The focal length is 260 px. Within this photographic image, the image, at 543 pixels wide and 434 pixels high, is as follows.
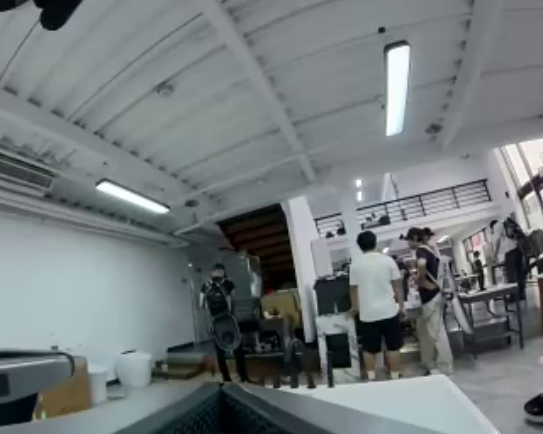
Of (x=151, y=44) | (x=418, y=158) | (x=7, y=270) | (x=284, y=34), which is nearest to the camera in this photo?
(x=151, y=44)

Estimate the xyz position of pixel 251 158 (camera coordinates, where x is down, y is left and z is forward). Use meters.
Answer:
(-0.750, 0.237, 3.288)

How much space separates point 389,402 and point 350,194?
9.906 ft

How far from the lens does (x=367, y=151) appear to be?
3601mm

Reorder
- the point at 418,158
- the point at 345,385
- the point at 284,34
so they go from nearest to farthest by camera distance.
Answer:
1. the point at 345,385
2. the point at 284,34
3. the point at 418,158

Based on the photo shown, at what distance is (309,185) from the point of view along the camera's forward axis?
12.504ft

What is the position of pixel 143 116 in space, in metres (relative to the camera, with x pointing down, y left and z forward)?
(-0.971, 1.144, 2.150)

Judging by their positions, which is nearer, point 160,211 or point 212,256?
point 160,211

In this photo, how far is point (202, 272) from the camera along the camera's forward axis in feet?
17.458

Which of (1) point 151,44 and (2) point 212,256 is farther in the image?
(2) point 212,256

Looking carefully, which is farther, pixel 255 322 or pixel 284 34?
pixel 255 322

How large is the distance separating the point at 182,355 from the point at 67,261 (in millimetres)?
2401

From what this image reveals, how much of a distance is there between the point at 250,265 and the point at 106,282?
7.686ft

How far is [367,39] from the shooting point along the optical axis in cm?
189.4

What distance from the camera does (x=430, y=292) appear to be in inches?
95.02

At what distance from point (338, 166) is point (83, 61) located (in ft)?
10.655

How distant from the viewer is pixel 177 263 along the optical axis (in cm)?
513.1

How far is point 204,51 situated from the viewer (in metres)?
1.740

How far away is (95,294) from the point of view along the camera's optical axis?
315.2 centimetres

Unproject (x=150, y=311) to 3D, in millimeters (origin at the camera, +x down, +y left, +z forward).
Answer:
(1672, 2147, 4051)

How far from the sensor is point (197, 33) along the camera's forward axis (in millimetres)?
1582

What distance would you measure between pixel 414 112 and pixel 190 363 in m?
4.695

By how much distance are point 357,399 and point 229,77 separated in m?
2.349
